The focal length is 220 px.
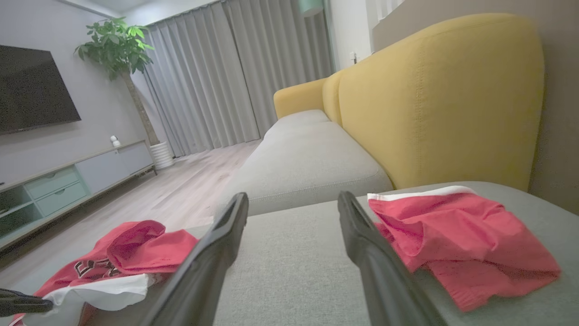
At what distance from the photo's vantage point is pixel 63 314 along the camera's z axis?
24.5 centimetres

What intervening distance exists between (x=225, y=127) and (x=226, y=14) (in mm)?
1655

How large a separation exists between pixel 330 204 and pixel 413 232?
24.0 cm

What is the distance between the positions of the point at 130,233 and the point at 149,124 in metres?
3.505

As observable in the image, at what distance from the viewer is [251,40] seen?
10.909 ft

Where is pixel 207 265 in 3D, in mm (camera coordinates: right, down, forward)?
(-27, 27, 71)

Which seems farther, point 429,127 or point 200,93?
point 200,93

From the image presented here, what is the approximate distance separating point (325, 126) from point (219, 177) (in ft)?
4.173

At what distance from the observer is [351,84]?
106.0 cm

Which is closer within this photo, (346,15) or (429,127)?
(429,127)

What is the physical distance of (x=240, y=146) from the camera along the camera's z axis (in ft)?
11.680

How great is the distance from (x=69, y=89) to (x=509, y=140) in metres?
3.564

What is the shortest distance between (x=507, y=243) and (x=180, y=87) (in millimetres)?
4256

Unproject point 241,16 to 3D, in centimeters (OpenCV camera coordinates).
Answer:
(-71.3, -240.8, 320.7)

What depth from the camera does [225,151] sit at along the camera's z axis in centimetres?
348.2

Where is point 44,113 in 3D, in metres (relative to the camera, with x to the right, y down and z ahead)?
(-2.302, -0.634, 1.966)

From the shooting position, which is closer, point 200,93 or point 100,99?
point 100,99

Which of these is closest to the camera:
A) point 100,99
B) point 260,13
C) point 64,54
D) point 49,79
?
point 49,79

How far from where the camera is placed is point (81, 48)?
2430 millimetres

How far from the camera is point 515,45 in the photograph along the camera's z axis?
425 mm

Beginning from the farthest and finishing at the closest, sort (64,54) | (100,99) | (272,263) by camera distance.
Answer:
(100,99) → (64,54) → (272,263)

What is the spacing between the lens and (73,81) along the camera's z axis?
238.0 cm

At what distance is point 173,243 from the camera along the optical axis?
0.348 metres
